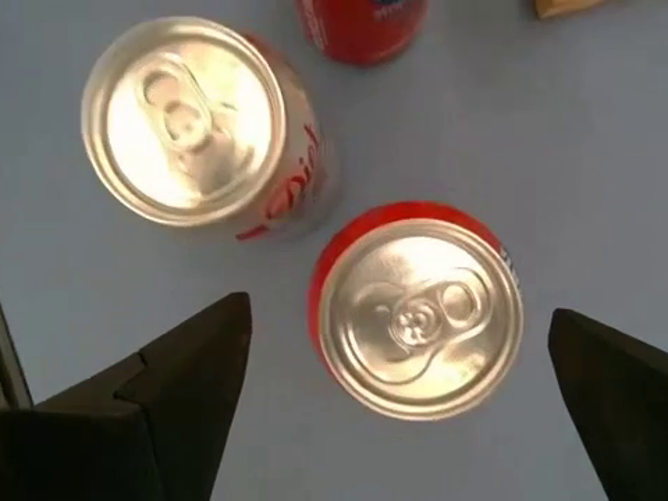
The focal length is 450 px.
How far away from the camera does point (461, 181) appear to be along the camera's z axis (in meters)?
0.230

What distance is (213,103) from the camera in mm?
121

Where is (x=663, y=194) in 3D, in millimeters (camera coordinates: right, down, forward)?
(169, -29, 218)

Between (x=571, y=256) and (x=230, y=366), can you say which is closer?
(x=230, y=366)

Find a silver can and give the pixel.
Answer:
[191,125]

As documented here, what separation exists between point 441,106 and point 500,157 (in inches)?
1.58

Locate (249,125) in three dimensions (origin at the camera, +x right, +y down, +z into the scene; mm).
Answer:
(-22, -33, 121)

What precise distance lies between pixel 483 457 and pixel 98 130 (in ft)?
0.739

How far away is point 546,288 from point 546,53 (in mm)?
121

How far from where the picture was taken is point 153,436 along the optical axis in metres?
0.066

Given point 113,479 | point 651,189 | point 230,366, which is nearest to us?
point 113,479

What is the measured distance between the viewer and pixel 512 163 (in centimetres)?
22.6

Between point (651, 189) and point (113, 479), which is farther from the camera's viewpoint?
point (651, 189)

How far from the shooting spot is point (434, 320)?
12.0cm

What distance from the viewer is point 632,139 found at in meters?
0.219

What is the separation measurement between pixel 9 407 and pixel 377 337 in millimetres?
218

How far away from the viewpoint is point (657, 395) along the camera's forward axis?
7.2 centimetres

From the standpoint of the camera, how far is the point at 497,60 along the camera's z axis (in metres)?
0.224
